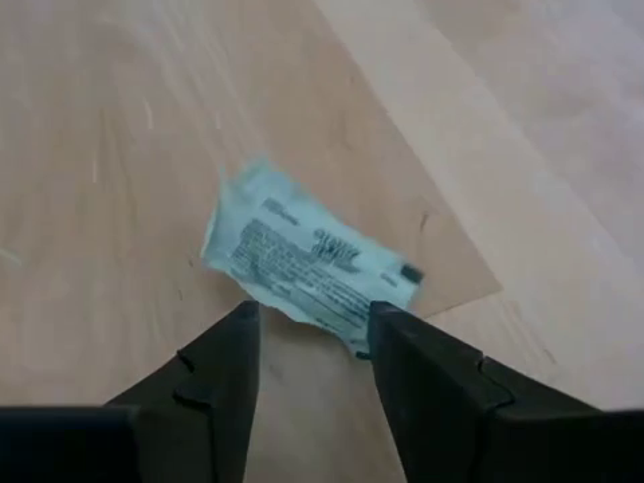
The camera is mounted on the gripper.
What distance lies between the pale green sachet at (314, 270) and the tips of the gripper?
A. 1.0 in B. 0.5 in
B.
